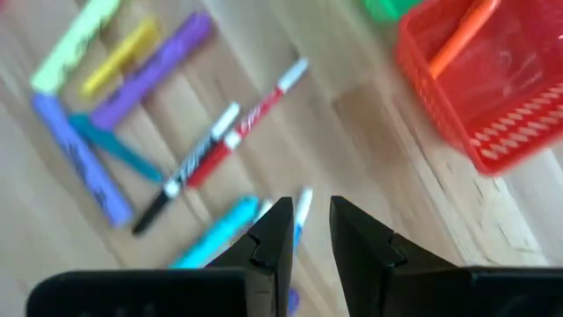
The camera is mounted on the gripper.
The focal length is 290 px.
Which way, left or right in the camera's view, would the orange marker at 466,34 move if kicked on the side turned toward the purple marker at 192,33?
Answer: Right
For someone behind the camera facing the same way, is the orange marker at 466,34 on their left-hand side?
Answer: No
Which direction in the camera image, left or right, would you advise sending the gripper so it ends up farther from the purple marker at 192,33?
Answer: Right
